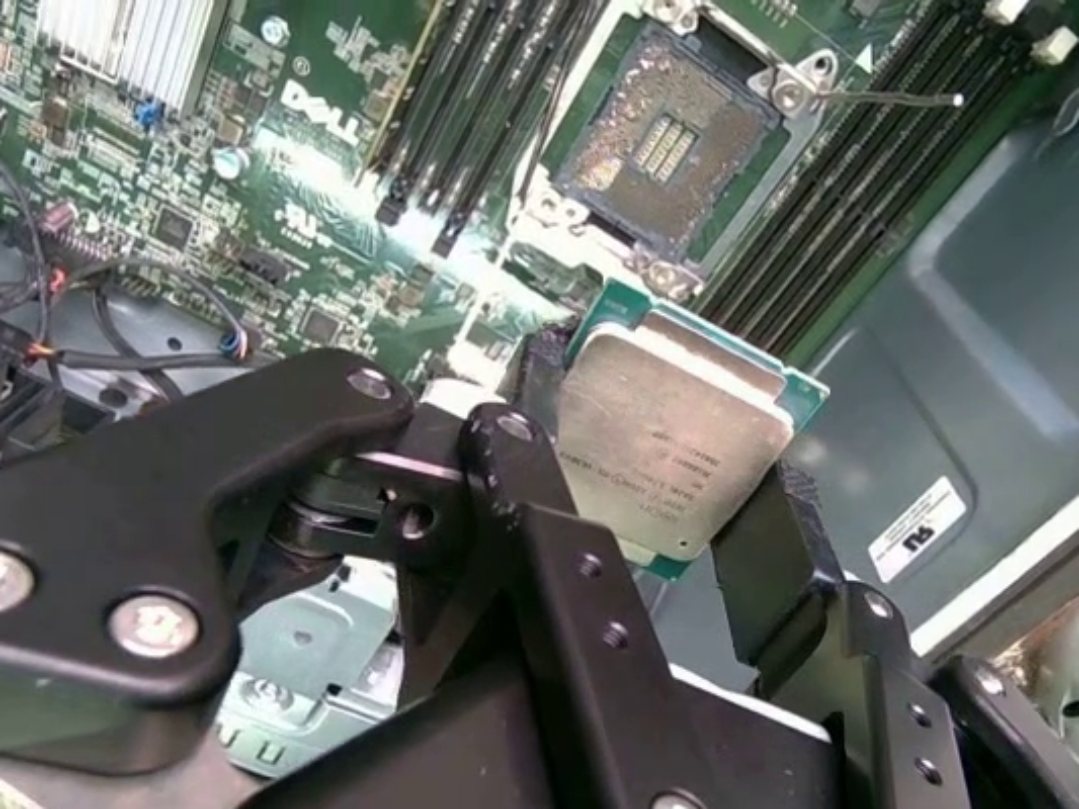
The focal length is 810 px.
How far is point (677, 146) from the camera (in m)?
0.260
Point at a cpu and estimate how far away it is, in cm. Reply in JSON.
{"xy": [667, 441], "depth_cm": 14.7}
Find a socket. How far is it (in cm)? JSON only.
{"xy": [662, 144], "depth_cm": 26.0}
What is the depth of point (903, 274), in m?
0.279
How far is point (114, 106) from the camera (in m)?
0.257
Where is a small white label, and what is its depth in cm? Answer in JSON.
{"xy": [909, 528], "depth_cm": 21.7}
